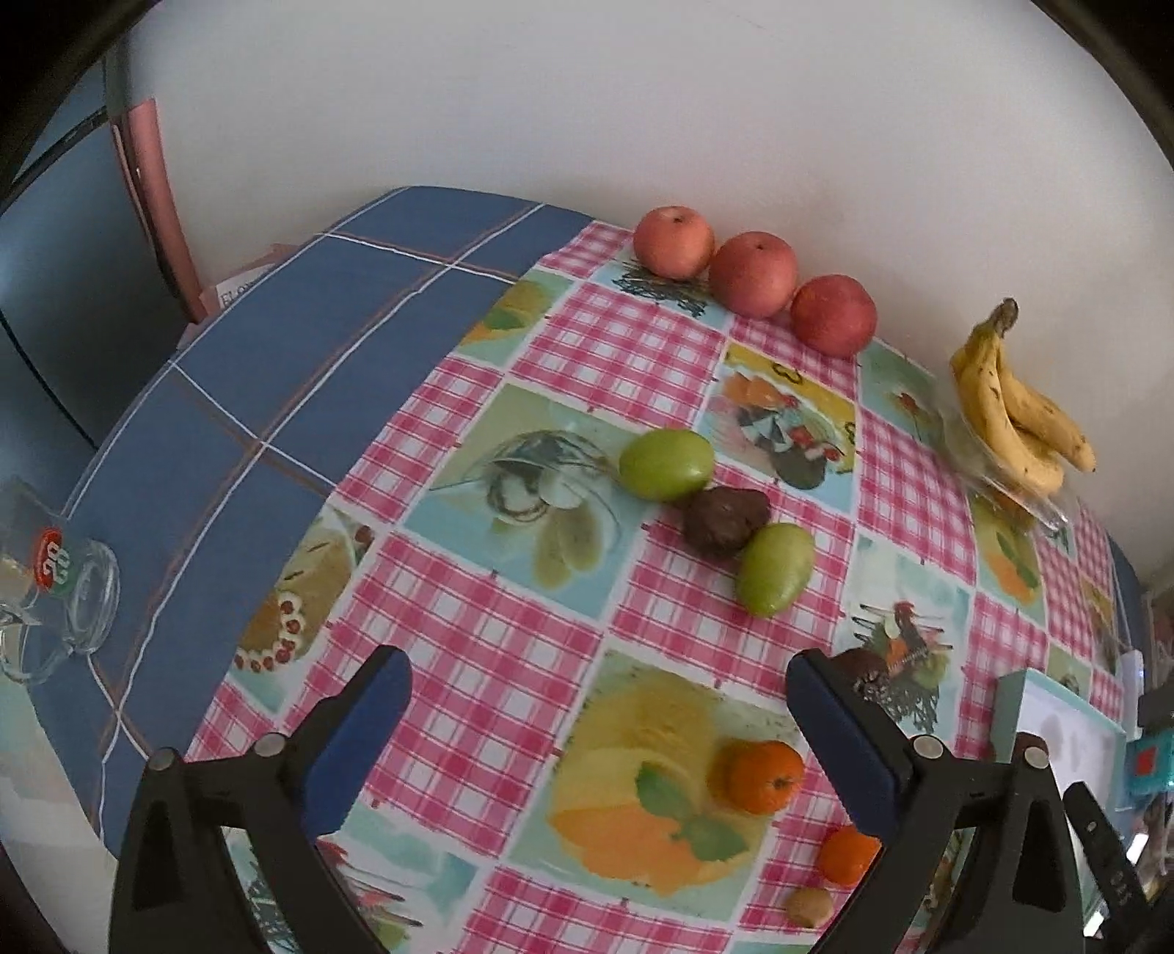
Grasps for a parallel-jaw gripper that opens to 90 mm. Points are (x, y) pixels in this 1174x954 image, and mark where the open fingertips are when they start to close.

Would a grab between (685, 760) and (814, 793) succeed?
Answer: Yes

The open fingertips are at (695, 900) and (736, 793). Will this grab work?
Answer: No

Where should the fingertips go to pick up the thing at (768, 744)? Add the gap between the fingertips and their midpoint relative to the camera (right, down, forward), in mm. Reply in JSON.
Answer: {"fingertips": [[741, 832], [766, 719]], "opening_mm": 58, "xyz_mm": [77, 124, 180]}

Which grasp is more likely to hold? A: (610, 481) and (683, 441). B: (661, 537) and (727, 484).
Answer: B

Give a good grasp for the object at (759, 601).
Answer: [[674, 559], [756, 485]]

